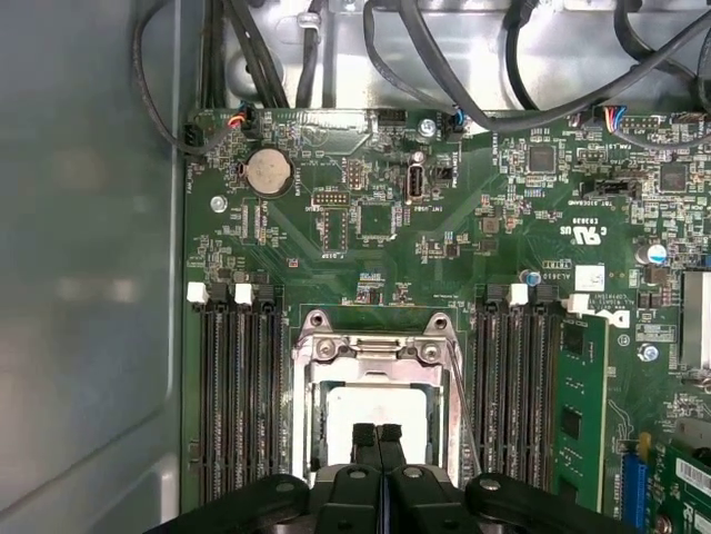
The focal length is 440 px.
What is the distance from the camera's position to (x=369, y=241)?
200 mm

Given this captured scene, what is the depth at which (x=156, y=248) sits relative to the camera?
0.604 feet

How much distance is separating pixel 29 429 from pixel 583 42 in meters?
0.265

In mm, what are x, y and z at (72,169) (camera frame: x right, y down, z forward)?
(-84, -31, 131)

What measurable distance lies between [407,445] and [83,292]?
0.138 metres

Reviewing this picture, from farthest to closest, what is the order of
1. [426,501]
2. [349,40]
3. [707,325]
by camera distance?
[349,40]
[707,325]
[426,501]

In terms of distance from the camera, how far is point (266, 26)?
0.218 meters

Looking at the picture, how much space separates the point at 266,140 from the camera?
202 millimetres

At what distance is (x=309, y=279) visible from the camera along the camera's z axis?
0.201 metres

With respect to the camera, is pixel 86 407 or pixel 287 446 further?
pixel 287 446

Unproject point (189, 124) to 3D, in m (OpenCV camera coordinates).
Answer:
(-0.072, -0.065, 0.193)

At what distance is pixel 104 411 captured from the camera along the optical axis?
150mm

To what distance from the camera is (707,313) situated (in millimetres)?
185

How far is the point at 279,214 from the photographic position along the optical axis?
201 millimetres

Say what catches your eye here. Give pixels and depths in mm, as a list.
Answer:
- circuit board (367,223): 200 mm

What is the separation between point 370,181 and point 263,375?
100mm

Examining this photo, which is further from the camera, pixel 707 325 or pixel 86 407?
pixel 707 325

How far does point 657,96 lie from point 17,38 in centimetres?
24.8
